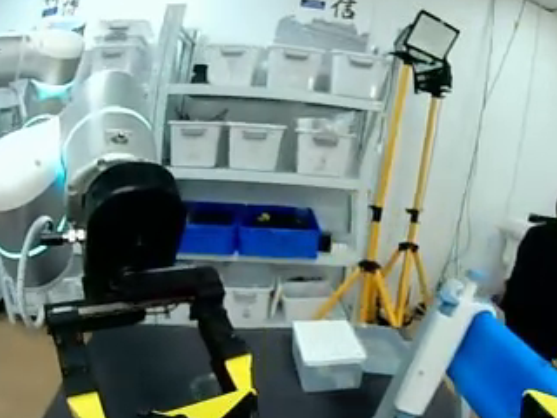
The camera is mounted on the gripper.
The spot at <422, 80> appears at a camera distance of 6.3 feet.
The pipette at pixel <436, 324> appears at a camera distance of 0.9 feet.
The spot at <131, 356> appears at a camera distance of 2.0 feet.
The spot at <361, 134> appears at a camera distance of 7.0 feet.
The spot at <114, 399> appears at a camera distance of 1.6 feet.
